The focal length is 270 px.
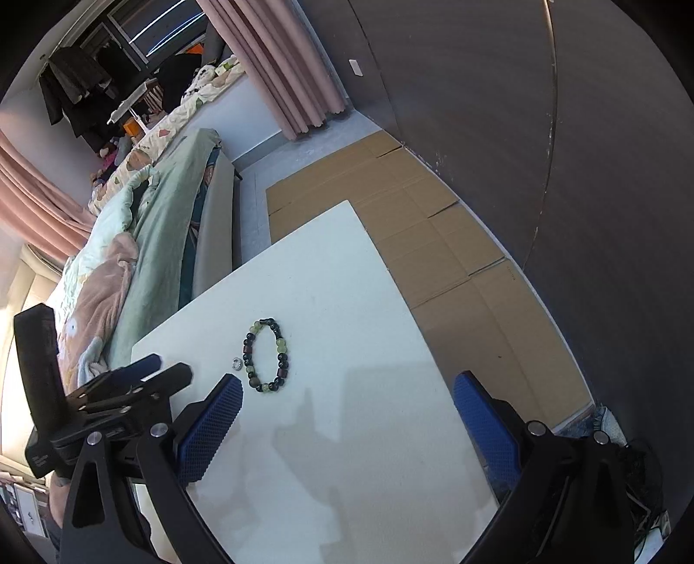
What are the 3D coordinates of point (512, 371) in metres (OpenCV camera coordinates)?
(0.380, 0.171, 0.513)

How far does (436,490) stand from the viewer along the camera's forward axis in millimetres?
135

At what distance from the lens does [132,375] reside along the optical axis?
0.19 m

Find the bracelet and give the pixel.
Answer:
[282,373]

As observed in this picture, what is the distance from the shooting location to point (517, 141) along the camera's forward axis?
37.2 centimetres

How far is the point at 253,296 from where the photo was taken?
28.4 centimetres

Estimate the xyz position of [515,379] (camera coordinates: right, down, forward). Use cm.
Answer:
(38.6, 18.8, 50.1)

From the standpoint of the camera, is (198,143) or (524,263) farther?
(198,143)

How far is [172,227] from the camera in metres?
0.64

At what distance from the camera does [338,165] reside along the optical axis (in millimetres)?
1138

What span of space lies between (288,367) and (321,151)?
134.7 centimetres

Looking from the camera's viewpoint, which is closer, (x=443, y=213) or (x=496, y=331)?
(x=496, y=331)

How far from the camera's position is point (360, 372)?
0.20 metres

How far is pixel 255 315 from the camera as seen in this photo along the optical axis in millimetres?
270

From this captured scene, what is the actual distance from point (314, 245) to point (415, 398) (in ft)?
0.61

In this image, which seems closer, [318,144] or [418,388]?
[418,388]

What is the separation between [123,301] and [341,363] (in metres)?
0.59
